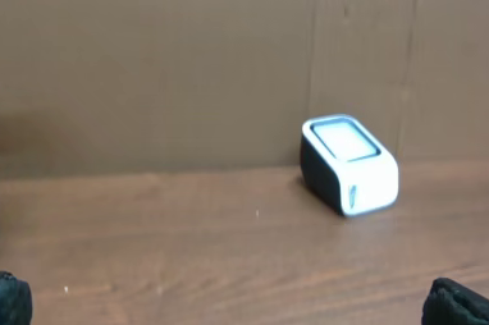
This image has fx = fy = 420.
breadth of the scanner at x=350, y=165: 11.9 centimetres
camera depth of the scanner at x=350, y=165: 50.8 centimetres
